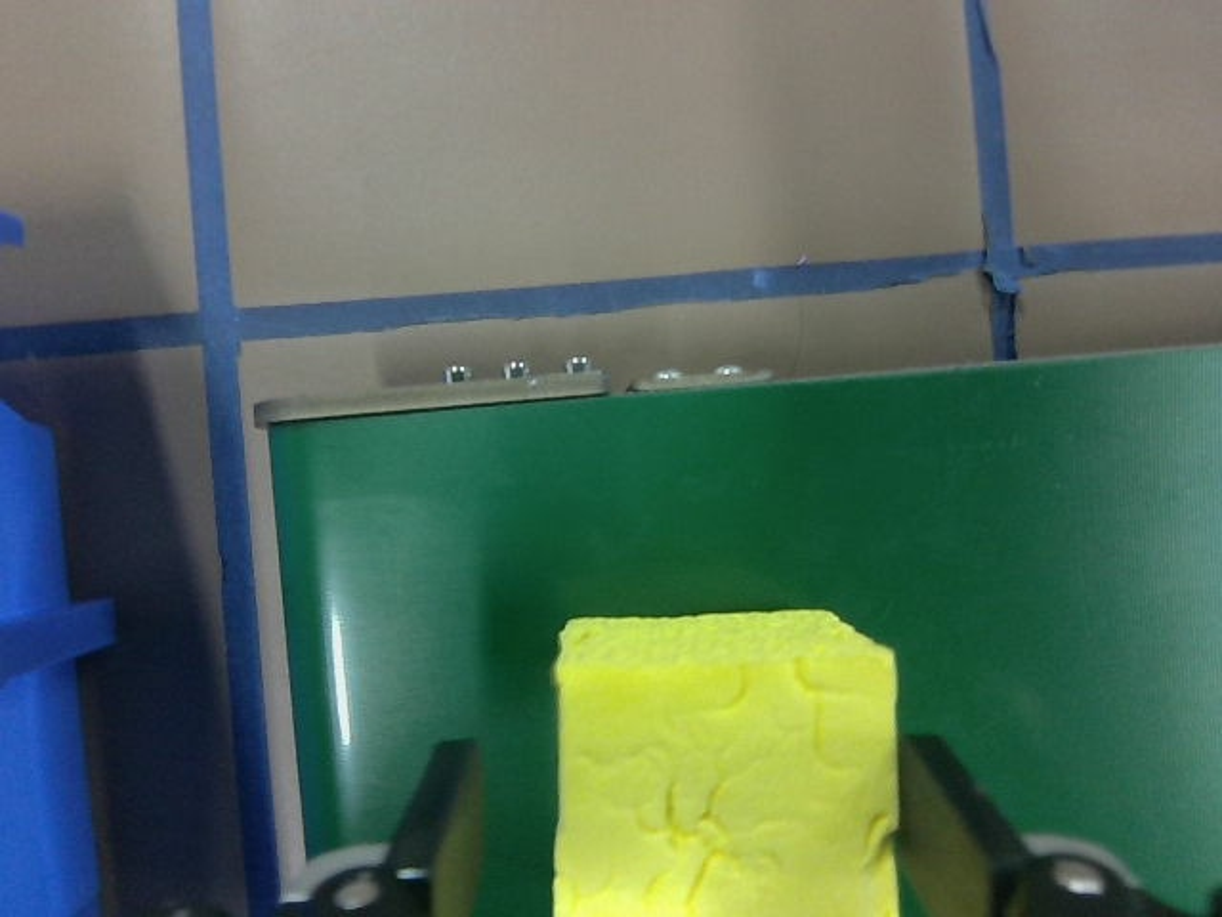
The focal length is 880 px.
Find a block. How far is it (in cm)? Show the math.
Position in the image: (728, 740)
Endpoints: (560, 764), (894, 764)
Size in pixels = 894 - 560 = 334 px
Actual size ≈ 5.4 cm
Depth = focal length * actual size / size in pixels = 880 * 5.4 / 334 = 14.2 cm
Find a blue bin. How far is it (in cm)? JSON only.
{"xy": [48, 858], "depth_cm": 21.8}
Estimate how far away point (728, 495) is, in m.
0.20
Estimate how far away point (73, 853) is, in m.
0.23
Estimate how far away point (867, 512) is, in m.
0.21
